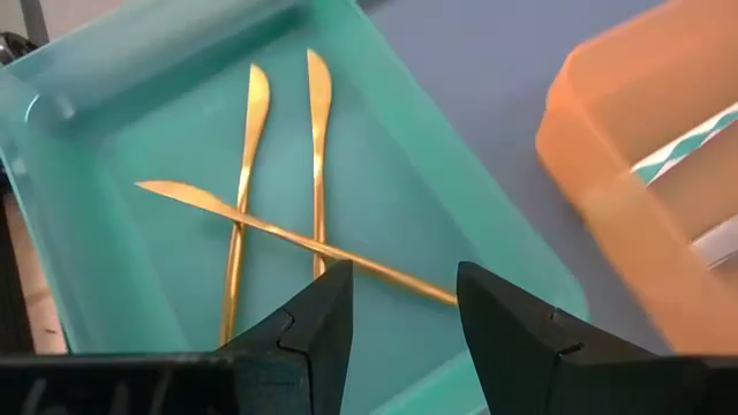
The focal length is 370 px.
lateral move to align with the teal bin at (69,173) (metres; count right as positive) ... -0.189
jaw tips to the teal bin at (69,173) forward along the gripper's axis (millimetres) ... 116
